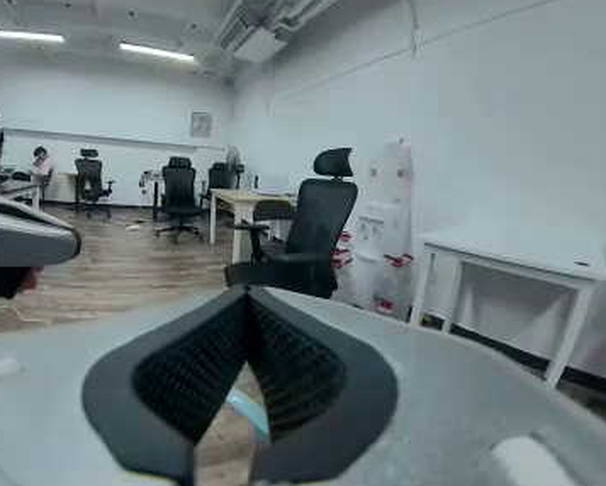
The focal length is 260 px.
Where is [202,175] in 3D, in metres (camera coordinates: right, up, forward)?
(-1.965, 1.267, 4.645)

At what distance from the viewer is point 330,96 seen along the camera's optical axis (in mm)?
2394

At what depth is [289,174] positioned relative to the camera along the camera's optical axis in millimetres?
3147

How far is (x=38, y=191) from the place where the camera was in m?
1.510

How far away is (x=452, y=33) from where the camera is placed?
1318 millimetres

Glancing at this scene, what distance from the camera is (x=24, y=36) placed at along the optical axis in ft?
4.451

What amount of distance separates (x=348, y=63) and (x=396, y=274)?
1958mm

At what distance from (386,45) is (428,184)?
123.5cm

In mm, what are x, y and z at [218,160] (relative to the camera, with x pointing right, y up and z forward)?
(-1689, 1610, 4726)

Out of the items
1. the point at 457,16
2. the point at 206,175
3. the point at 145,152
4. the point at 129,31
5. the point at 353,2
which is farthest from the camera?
the point at 206,175

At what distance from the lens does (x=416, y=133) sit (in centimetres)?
175.8

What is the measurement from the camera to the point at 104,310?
1439mm

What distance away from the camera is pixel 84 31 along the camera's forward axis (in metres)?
2.011

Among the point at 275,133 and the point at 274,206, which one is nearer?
the point at 274,206

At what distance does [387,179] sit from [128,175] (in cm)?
435.5

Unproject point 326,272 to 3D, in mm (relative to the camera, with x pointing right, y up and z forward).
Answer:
(121, -153, 1364)

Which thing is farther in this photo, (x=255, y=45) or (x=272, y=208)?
(x=255, y=45)

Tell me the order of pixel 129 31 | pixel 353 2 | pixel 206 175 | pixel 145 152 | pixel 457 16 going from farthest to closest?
1. pixel 206 175
2. pixel 145 152
3. pixel 129 31
4. pixel 353 2
5. pixel 457 16

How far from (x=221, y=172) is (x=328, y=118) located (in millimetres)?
2658

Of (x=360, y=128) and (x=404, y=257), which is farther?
(x=360, y=128)

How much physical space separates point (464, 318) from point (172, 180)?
3436 mm

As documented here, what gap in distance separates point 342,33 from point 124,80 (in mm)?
3903

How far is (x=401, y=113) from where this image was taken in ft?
5.965
